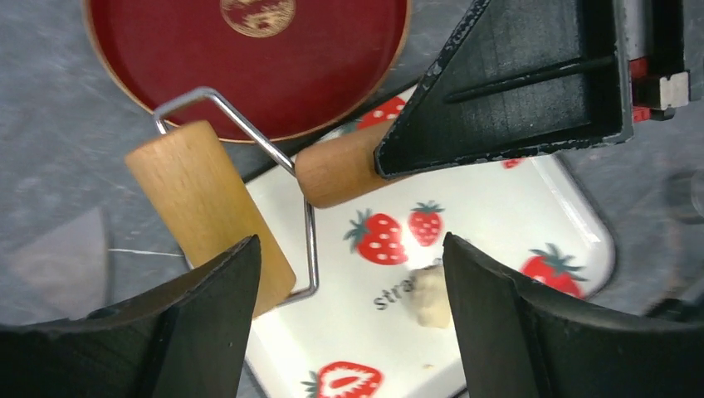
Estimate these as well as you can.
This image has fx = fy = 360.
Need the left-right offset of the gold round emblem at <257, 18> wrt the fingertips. Left by 9.7 cm
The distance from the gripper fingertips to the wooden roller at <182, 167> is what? Roughly 7.7 cm
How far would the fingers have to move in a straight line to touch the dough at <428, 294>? Roughly 18.1 cm
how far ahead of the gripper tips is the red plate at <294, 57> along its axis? Roughly 25.5 cm
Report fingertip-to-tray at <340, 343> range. Roughly 20.7 cm
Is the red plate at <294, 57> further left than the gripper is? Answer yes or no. Yes
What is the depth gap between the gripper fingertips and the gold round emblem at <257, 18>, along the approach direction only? Roughly 28.8 cm
